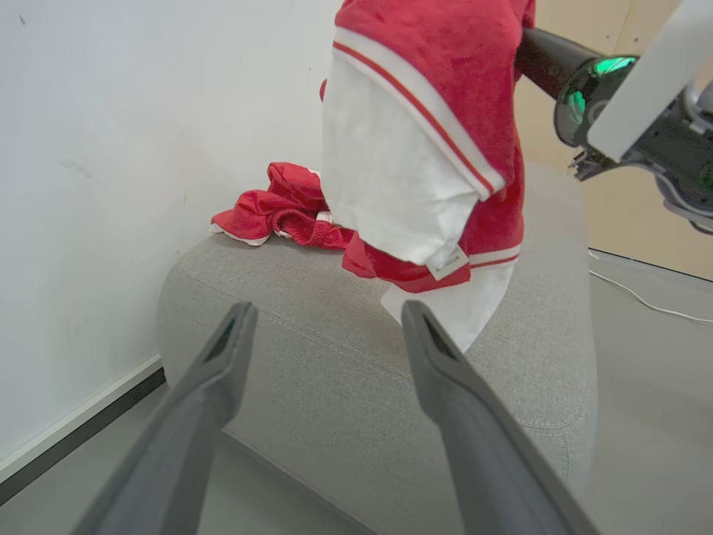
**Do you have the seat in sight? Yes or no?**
Yes.

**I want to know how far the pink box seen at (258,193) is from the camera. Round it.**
This image doesn't seem to have a pink box in it.

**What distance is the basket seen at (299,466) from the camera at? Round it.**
I can't find the basket in this picture.

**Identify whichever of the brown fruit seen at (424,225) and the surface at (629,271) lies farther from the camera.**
I can't answer that: there isn't a brown fruit in the photo.

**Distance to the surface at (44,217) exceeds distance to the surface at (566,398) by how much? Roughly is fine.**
About 63 mm.

